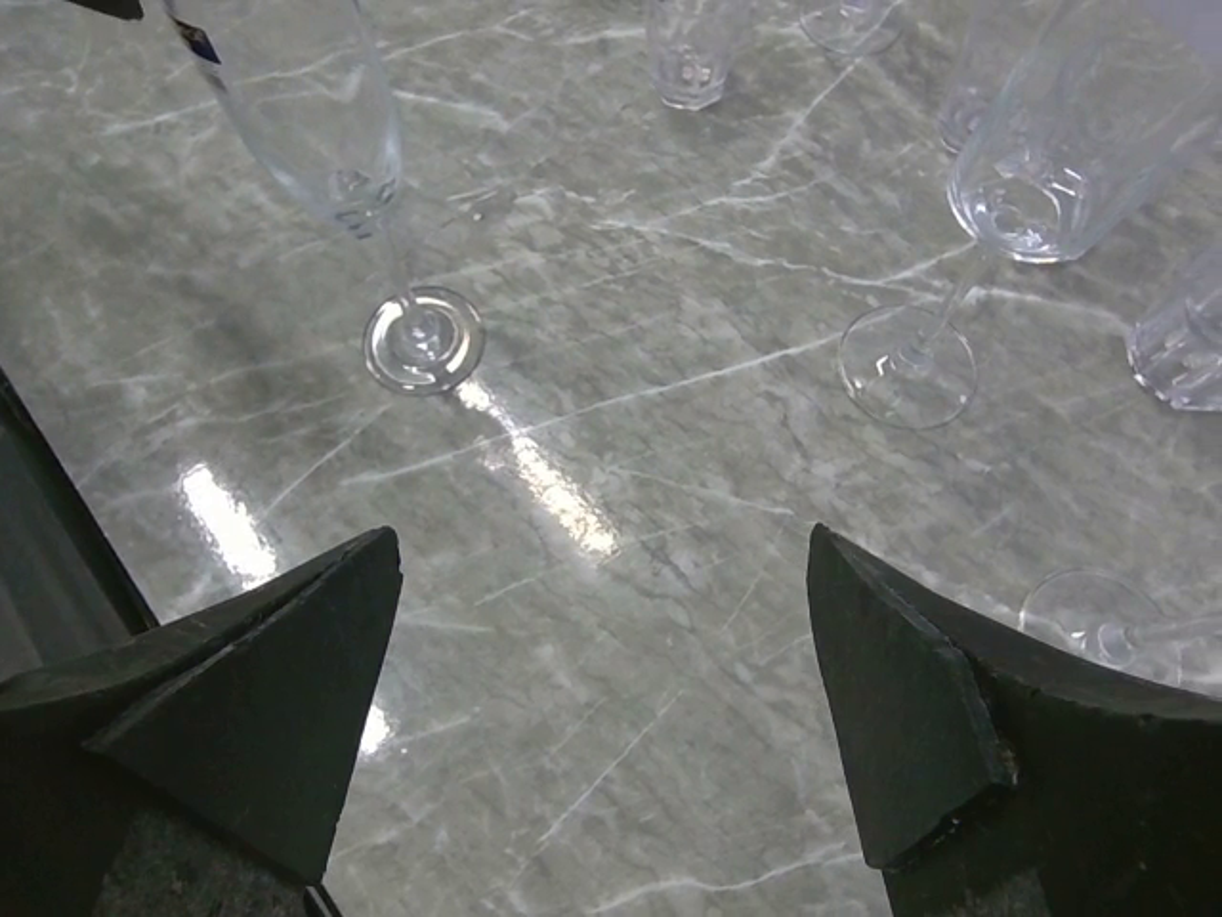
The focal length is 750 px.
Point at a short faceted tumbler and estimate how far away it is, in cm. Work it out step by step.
Location: (694, 33)
Endpoints: (650, 55), (732, 55)
Apparent span = 732 - 650 = 82 px
Actual span ≈ 5.3 cm
Distance from the camera = focal length · actual span / apparent span = 750 · 5.3 / 82 = 48.5 cm
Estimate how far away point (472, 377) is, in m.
0.399
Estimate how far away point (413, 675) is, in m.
0.343
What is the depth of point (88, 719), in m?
0.065
